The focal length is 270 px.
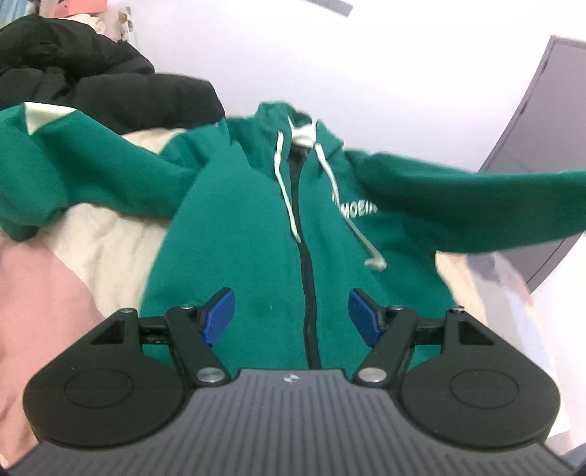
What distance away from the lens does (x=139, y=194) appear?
28.3 cm

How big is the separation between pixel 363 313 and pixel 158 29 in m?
1.800

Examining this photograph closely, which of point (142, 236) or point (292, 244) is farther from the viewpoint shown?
point (292, 244)

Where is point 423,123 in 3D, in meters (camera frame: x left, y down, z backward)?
(-0.792, -0.680, -1.466)

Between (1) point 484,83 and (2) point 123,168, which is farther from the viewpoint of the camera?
(1) point 484,83

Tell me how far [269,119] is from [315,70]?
1.052 metres

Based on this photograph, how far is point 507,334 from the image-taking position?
42.9cm

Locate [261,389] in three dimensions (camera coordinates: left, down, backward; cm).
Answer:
(0.8, 3.6, -5.6)

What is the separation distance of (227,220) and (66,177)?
0.662 feet

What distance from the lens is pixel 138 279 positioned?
0.815 feet

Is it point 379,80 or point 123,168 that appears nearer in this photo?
point 123,168

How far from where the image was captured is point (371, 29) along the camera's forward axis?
1.159 meters

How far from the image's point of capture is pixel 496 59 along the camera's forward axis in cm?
113.3

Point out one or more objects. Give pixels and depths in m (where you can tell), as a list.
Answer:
- black jacket [91, 81]: 0.319 m
- patchwork bedspread [44, 285]
- green zip hoodie [242, 234]: 0.294 m
- black zipper [306, 278]
- grey door [542, 153]

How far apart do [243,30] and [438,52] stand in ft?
3.711

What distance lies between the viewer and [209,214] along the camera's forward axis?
0.916 ft

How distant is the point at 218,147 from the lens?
394 millimetres

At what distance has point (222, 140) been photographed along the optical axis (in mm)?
421
